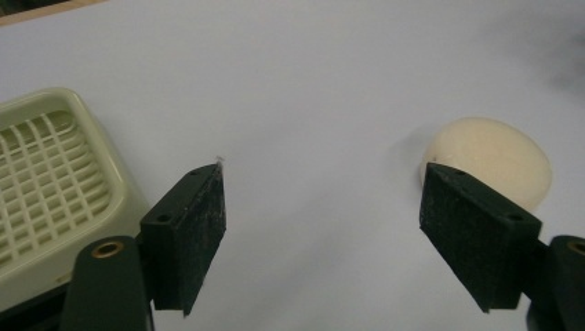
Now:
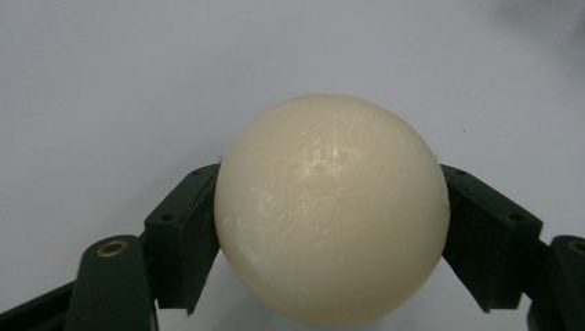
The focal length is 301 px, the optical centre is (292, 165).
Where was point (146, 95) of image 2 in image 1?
[284, 109]
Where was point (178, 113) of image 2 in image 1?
[308, 123]
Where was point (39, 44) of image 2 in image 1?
[208, 69]
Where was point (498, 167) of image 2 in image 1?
[564, 191]
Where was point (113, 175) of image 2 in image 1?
[262, 157]
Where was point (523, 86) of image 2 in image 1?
[579, 136]
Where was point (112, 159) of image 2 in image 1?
[261, 146]
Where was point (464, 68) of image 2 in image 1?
[527, 119]
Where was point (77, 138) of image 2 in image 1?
[235, 130]
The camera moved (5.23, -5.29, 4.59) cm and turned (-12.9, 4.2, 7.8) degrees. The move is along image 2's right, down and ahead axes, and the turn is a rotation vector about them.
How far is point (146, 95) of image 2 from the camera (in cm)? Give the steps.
In image 1: (284, 109)
Lens distortion: small
Corrected for the turn = (284, 109) rotated by (12.9, -4.2, -7.8) degrees = (247, 37)
Shift in x = 247 − 146 = 101 px
Pixels from centre = 247 − 292 = -45 px
Depth = (focal length × move right − pixels from centre × move ahead) / shift = (301 × 5.23 − (-45) × 4.59) / 101 = (1574.23 − (-206.55)) / 101 = 1780.78 / 101 = 17.6 cm
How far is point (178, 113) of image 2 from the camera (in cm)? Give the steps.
In image 1: (308, 123)
Lens distortion: small
Corrected for the turn = (308, 123) rotated by (12.9, -4.2, -7.8) degrees = (275, 50)
Shift in x = 275 − 178 = 97 px
Pixels from centre = 275 − 292 = -17 px
Depth = (focal length × move right − pixels from centre × move ahead) / shift = (301 × 5.23 − (-17) × 4.59) / 97 = (1574.23 − (-78.03)) / 97 = 1652.26 / 97 = 17.0 cm
